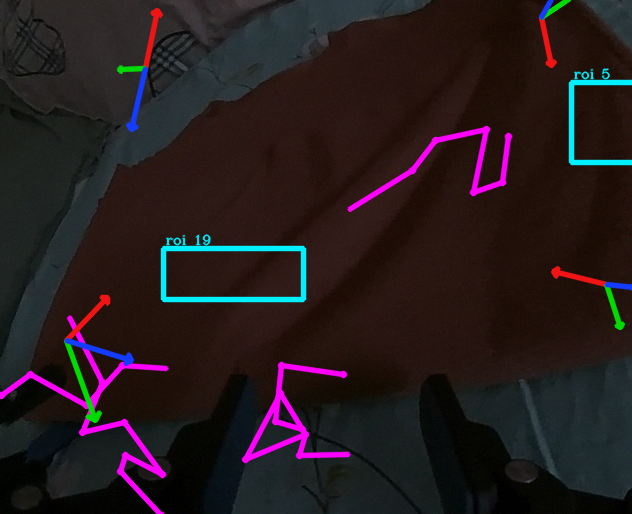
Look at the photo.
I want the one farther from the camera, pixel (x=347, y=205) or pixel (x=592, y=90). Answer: That's pixel (x=347, y=205).
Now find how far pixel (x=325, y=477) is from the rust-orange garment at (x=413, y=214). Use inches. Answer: Roughly 4.6 in in a straight line.
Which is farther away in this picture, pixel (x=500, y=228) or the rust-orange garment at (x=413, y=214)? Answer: the rust-orange garment at (x=413, y=214)
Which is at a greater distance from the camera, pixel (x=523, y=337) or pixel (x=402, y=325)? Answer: Pixel (x=402, y=325), it's more distant.
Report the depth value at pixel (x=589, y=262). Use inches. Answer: 4.8 in from the camera.
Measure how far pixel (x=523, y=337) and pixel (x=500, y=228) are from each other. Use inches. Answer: They're about 1.9 in apart.
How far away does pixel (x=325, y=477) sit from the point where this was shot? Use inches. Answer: About 6.2 in from the camera.
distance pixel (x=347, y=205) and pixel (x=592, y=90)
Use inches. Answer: Looks like 5.1 in.
